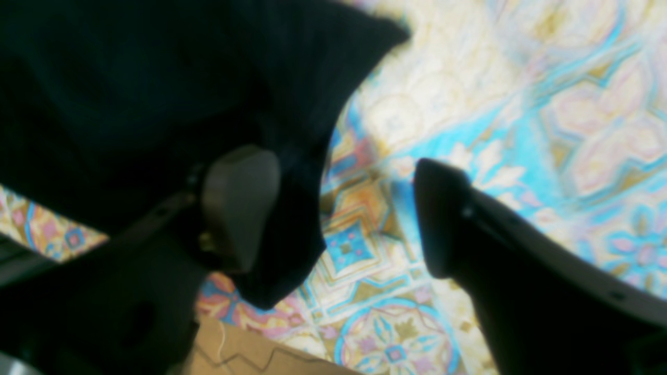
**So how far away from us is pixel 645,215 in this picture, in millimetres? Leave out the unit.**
172

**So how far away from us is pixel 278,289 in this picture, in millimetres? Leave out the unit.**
205

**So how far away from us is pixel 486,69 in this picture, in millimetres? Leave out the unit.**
168

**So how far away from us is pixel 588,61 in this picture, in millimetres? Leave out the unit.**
162

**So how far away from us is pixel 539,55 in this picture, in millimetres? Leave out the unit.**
164

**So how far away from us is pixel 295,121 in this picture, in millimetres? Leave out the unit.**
154

